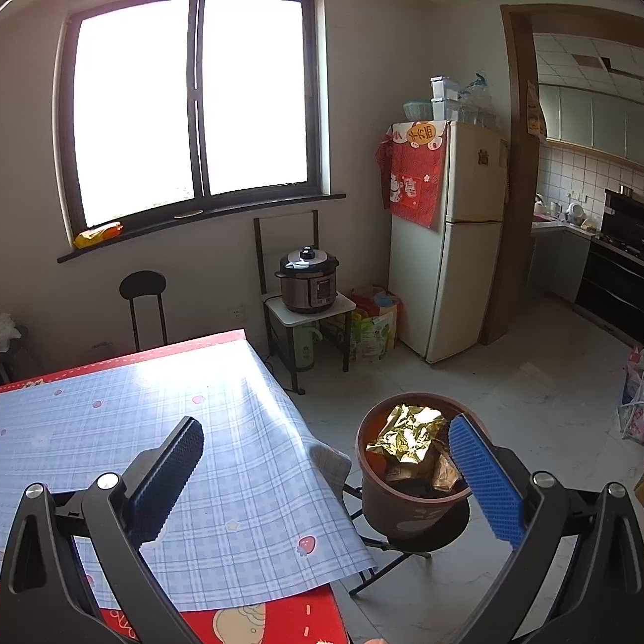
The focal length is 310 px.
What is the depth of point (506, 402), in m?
1.453
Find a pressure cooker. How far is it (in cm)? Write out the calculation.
Position in the image: (309, 283)
Edges: (306, 246), (306, 313)
Apparent span = 313 - 246 = 67 px
Actual span ~ 31.6 cm
Distance from the camera = focal length * actual span / apparent span = 310 * 31.6 / 67 = 146.2 cm
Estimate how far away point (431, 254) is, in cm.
148.9
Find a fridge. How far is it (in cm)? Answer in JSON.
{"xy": [450, 238], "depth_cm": 133.7}
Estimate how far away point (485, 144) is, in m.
1.143
